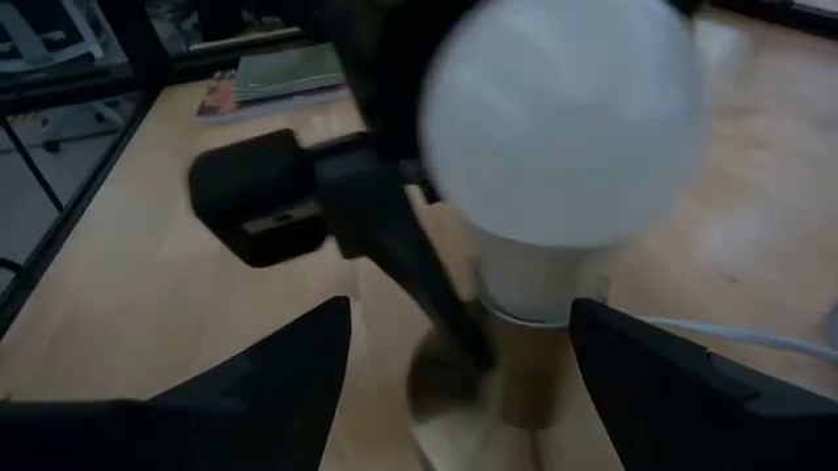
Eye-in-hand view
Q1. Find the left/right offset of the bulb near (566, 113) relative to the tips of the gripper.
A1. 0.7in to the right

